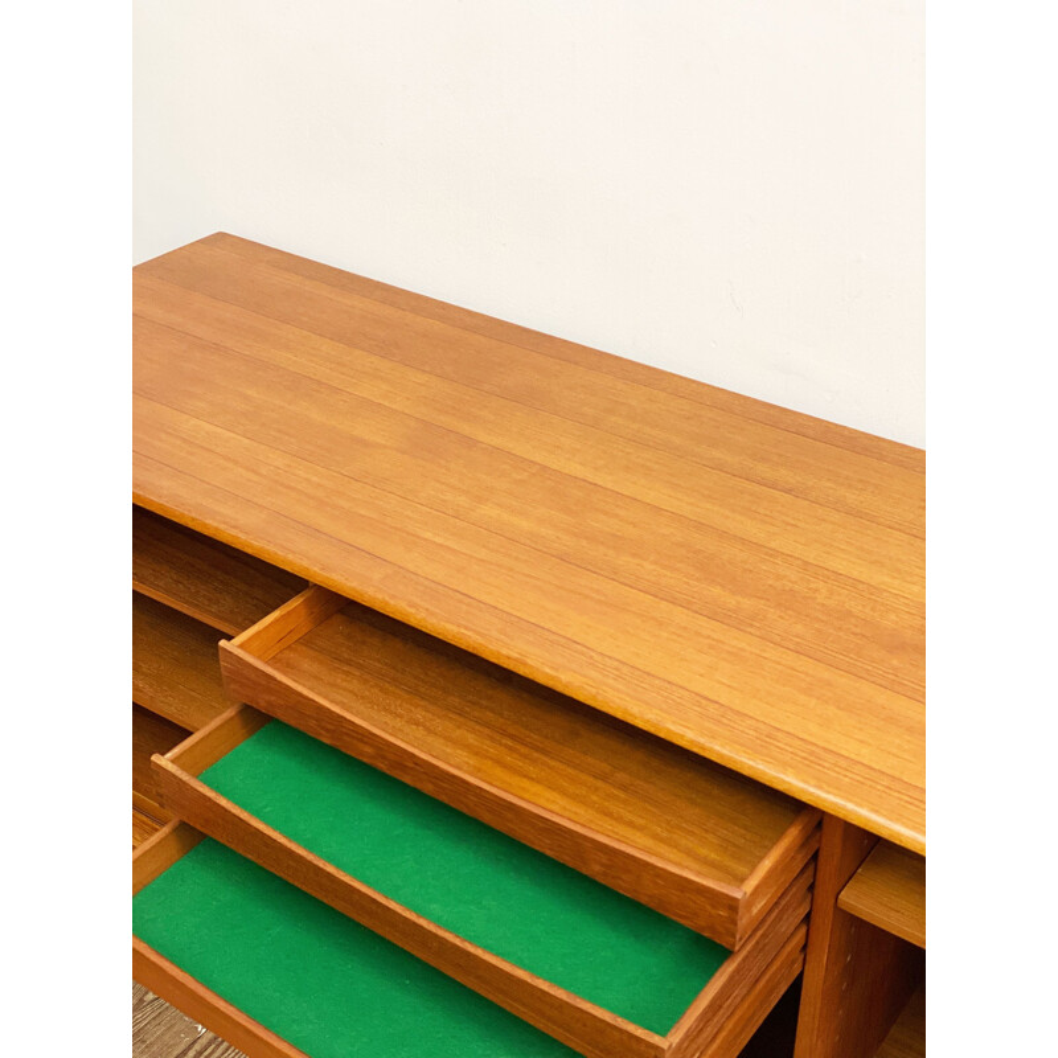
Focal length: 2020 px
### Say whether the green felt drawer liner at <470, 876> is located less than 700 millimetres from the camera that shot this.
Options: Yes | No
No

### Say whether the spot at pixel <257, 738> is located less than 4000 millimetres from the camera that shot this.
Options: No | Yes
Yes

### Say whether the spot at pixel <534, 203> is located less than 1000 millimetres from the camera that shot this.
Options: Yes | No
No

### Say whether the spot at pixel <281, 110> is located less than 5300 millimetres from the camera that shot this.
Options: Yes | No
Yes

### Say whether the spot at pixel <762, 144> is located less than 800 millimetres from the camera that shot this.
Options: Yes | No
No

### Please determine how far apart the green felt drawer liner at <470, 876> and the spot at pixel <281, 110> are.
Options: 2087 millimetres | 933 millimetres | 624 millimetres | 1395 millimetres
933 millimetres

